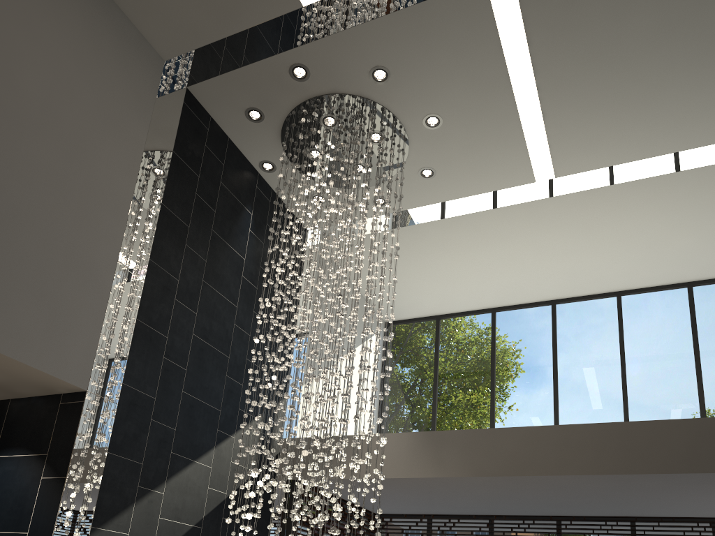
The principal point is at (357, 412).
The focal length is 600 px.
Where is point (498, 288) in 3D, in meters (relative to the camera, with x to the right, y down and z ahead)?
(2.00, -1.76, 8.56)

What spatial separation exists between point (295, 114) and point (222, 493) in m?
3.71

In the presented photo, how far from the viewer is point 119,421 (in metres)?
4.63

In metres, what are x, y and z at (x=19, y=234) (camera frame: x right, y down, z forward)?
(-2.23, -1.17, 3.96)

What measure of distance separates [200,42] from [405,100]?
6.07ft

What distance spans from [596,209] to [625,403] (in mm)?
2556

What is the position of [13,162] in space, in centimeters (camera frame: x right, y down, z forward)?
(-226, -164, 396)

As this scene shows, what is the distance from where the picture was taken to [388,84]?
17.7ft

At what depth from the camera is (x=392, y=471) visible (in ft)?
21.0

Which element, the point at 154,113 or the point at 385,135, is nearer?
the point at 154,113

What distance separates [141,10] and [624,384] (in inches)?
265

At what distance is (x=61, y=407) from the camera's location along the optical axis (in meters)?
4.43

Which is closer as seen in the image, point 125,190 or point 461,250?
point 125,190

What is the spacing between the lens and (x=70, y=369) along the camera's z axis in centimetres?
426

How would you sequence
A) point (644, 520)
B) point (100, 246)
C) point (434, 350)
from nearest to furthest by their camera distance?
point (100, 246) → point (644, 520) → point (434, 350)

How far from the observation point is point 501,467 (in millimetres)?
5914

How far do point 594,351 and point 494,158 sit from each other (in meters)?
3.31

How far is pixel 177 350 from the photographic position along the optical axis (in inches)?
208

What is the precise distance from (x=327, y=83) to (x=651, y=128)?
304cm

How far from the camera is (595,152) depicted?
597 cm

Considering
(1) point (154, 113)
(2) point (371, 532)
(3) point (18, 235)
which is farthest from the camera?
(2) point (371, 532)

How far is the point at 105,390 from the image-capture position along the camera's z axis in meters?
4.53

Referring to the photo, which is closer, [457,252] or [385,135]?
[385,135]
